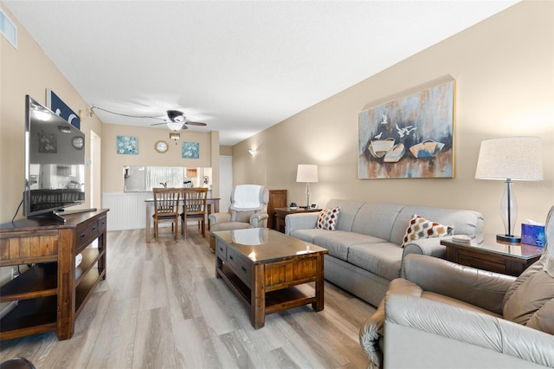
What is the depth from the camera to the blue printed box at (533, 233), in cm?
170.3
